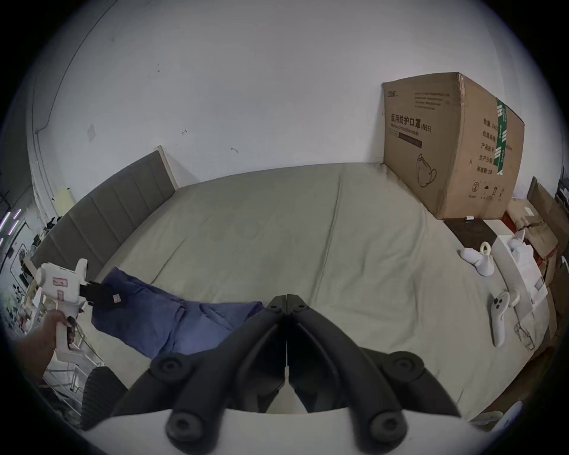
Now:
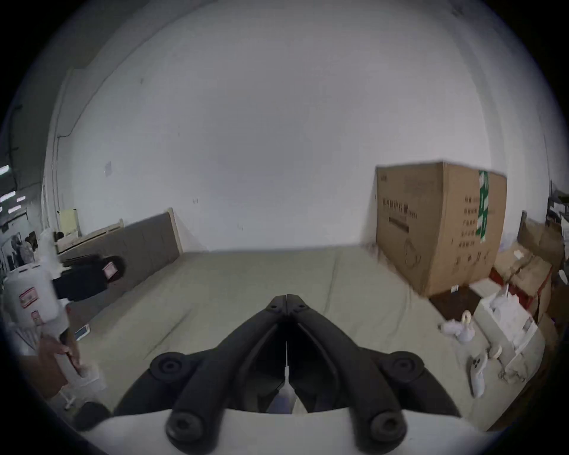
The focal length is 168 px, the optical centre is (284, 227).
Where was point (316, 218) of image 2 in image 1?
[317, 133]
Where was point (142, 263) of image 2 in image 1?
[136, 207]
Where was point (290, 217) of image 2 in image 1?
[288, 133]
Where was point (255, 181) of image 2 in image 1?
[247, 99]
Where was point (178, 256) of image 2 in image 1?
[174, 192]
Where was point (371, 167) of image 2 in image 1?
[376, 85]
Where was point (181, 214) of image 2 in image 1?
[171, 150]
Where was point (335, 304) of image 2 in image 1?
[343, 217]
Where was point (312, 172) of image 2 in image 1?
[311, 85]
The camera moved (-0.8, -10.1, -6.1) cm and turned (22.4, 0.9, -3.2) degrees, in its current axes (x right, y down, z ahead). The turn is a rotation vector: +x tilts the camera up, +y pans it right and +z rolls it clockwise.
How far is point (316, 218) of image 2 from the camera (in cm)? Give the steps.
Same point in image 1: (317, 133)
Lens distortion: too large to triangulate
Depth by eye ≈ 106.2 cm
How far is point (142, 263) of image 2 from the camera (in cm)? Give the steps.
Same point in image 1: (136, 207)
Lens distortion: too large to triangulate
Depth by eye ≈ 82.5 cm
